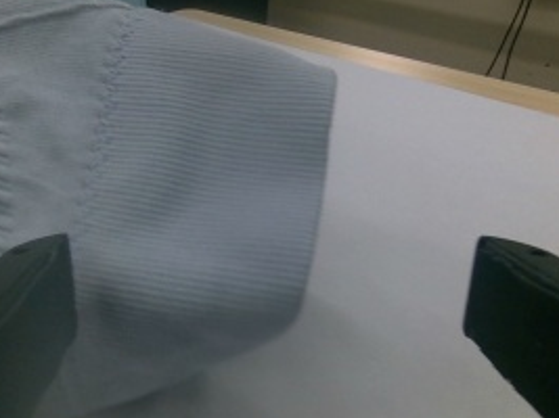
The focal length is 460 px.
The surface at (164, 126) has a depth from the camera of 11.4 centimetres.
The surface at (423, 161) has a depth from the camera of 29.6 centimetres.
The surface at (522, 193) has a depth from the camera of 27.5 centimetres.
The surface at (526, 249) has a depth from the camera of 9.2 centimetres.
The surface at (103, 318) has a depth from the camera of 9.9 centimetres.
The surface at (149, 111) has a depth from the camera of 11.4 centimetres.
